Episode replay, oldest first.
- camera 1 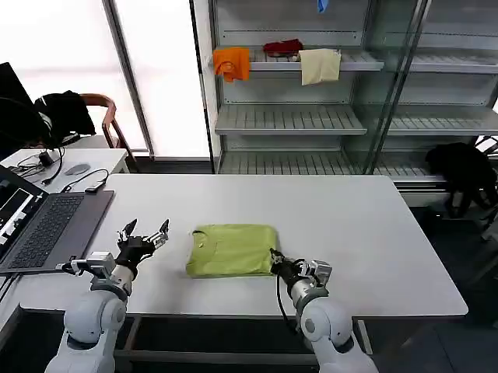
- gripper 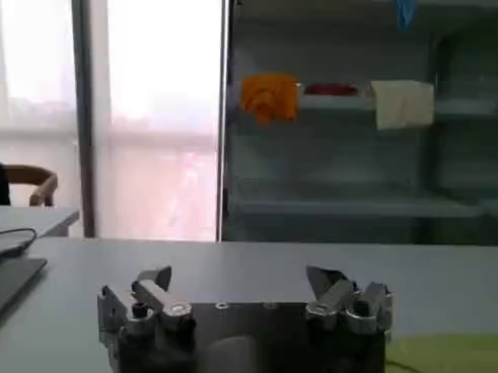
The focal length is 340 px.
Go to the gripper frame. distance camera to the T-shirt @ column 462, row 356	342 millimetres.
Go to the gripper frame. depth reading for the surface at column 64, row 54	1587 millimetres.
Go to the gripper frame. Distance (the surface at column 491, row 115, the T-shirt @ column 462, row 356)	1172 millimetres.
